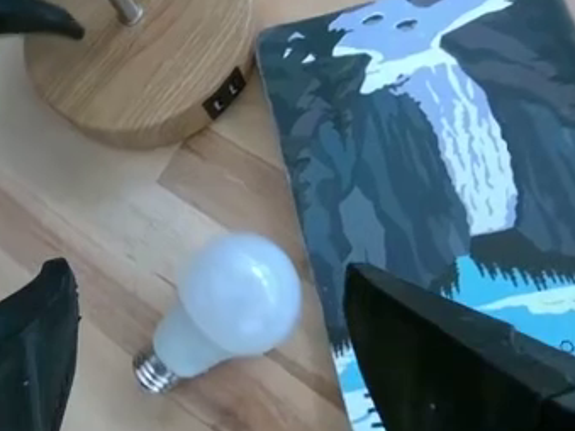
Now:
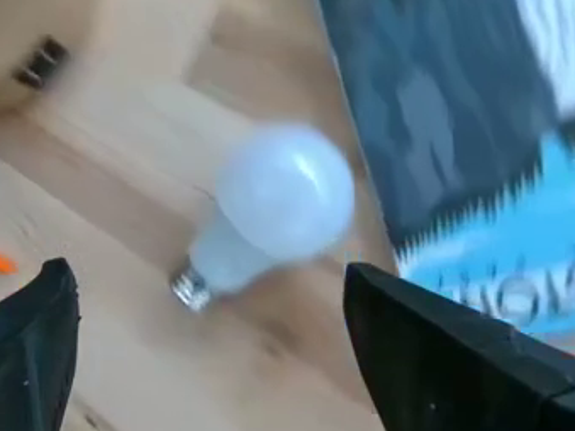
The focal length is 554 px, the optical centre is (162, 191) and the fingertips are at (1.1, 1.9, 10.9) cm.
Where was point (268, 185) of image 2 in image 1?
[223, 283]
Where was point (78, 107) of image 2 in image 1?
[63, 201]
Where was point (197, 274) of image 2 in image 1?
[159, 359]
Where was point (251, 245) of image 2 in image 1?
[209, 338]
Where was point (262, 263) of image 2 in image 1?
[217, 356]
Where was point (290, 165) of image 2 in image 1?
[242, 266]
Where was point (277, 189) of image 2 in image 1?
[233, 288]
